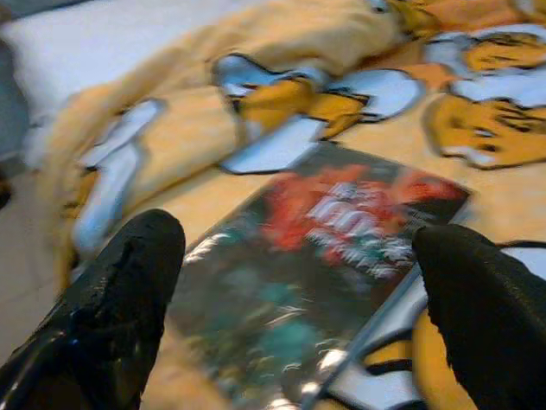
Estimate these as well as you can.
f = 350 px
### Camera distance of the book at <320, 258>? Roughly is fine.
241 millimeters.

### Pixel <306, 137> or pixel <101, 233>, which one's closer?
Pixel <101, 233>.

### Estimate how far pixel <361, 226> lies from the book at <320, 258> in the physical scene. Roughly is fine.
38 millimeters.

